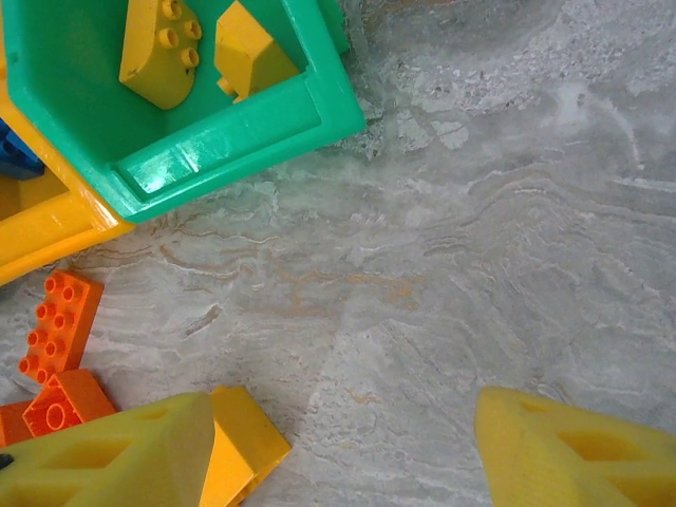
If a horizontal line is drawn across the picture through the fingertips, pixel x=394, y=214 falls above it.
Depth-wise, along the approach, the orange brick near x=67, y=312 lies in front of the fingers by 0.12 meters.
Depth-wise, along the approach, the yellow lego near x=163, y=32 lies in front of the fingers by 0.16 meters.
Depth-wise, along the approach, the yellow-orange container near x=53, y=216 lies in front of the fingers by 0.12 meters.
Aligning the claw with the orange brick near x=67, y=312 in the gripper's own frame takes 0.15 meters left and 0.05 meters down.
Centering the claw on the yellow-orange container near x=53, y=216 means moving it 0.14 meters left and 0.00 meters up.
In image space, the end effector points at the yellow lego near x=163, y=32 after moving up.
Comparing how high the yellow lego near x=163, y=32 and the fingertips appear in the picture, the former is higher.
